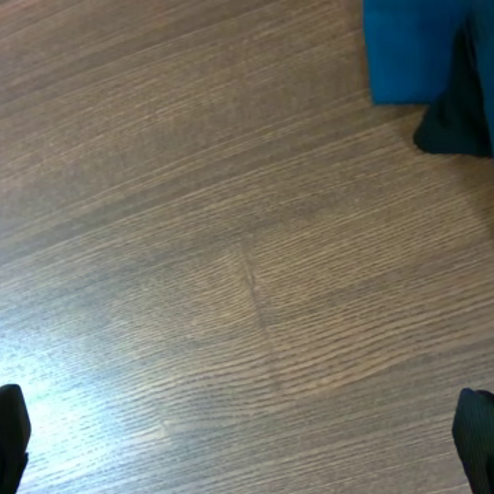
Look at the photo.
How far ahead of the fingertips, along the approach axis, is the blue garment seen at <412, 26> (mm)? ~241 mm.
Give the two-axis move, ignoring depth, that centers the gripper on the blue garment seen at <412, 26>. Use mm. Right by 100 mm, up by 81 mm.
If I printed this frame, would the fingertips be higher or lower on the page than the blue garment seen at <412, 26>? Lower.
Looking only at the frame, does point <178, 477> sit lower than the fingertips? Yes.
